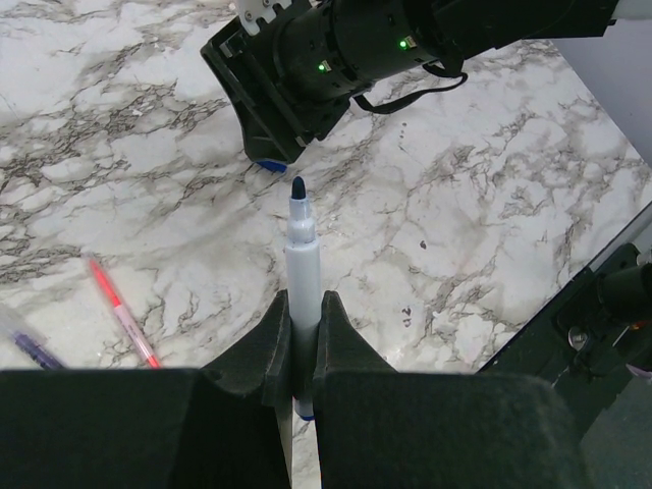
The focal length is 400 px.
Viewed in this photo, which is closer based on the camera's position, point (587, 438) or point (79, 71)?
point (79, 71)

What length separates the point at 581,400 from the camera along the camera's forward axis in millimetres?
439

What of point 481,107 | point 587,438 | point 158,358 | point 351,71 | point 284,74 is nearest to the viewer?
point 351,71

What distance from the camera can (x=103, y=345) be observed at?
31.2 centimetres

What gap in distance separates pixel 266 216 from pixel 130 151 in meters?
0.138

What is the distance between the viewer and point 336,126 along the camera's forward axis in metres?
0.455

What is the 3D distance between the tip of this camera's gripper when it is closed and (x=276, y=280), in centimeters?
22.9

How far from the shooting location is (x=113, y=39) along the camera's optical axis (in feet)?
1.313

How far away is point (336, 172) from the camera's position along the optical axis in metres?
0.435

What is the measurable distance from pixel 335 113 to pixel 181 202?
16.5 centimetres

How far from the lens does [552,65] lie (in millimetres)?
633

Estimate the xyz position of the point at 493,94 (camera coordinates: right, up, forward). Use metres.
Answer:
(0.233, 0.220, 0.563)

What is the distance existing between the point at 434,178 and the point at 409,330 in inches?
7.38

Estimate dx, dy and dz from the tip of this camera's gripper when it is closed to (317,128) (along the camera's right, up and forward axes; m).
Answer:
(-0.002, 0.108, 0.147)

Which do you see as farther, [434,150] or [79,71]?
[434,150]

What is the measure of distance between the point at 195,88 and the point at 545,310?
465mm

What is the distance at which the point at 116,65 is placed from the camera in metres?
0.392

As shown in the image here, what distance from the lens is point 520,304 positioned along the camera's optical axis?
18.01 inches

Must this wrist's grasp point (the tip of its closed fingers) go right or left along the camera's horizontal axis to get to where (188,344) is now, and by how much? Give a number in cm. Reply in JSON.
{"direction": "left", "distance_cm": 11.1}

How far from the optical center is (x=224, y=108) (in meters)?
0.416

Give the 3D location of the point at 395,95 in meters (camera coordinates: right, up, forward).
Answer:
(0.083, 0.194, 0.500)

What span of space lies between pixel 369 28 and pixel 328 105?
0.089m

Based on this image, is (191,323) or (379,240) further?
(379,240)

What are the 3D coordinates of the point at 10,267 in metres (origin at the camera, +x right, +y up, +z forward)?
(-0.249, -0.014, 0.309)

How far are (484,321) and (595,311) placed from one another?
159mm

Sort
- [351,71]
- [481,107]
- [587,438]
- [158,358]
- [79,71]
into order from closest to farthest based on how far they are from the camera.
1. [351,71]
2. [158,358]
3. [79,71]
4. [587,438]
5. [481,107]

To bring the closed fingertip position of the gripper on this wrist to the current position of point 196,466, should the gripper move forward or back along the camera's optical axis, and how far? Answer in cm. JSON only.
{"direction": "back", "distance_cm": 10.8}
